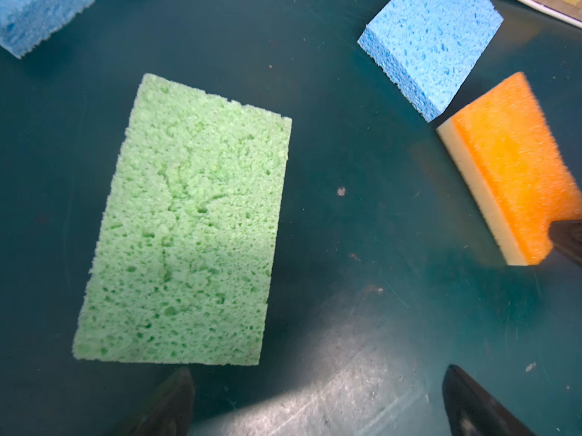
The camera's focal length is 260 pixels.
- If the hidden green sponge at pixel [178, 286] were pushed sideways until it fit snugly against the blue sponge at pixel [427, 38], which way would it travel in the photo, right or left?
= right
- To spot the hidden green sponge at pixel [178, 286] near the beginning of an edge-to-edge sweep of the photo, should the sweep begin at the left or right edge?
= left
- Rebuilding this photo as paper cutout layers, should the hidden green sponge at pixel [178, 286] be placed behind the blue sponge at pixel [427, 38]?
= no
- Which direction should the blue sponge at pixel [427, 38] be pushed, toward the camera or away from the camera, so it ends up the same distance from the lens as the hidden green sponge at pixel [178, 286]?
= toward the camera
